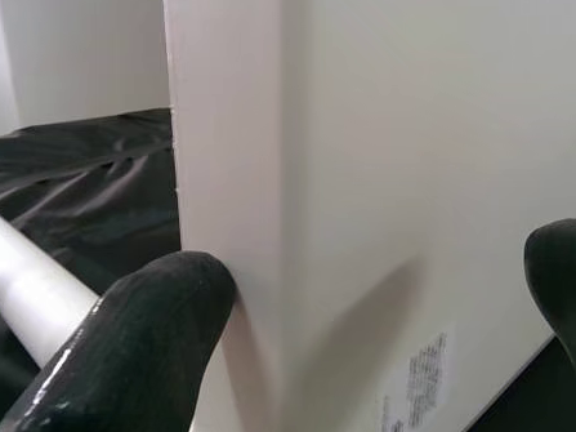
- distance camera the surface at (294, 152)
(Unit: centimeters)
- ~8.6 centimetres
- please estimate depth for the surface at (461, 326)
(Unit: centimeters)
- ~15.6 centimetres
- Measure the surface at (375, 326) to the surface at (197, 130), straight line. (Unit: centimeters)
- ~6.0 centimetres
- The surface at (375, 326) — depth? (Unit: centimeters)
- ~12.1 centimetres
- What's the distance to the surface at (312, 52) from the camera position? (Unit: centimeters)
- ~8.2 centimetres
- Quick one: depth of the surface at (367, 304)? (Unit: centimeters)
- ~11.6 centimetres
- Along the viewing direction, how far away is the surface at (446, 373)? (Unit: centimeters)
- ~16.0 centimetres
